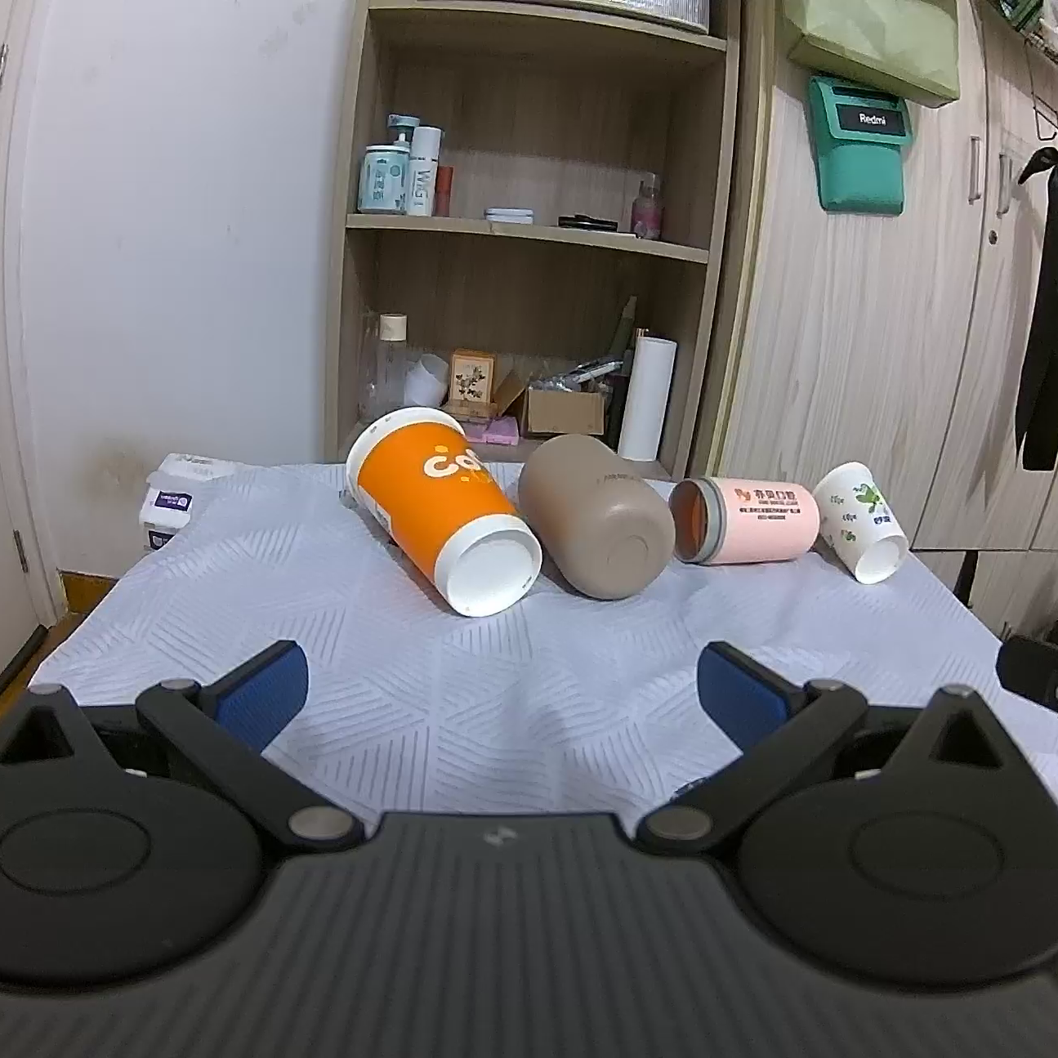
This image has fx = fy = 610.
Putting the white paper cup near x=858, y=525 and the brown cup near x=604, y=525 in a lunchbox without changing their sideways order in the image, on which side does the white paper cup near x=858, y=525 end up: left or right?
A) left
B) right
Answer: B)
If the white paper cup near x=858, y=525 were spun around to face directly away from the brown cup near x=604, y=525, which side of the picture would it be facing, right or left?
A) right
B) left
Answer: A)
